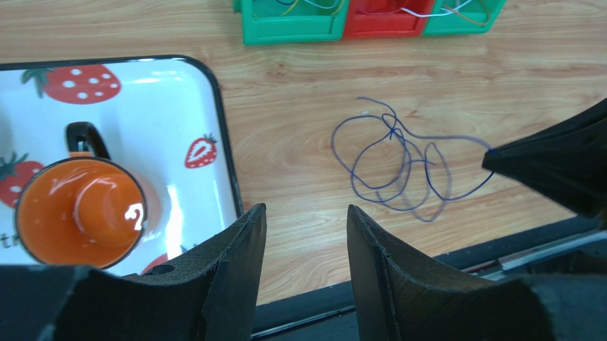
To make the centring error on the orange mug worse, should the camera be rotated right or left?
right
If the robot shifts sideways to the camera's left, does it go away from or toward the orange mug?
toward
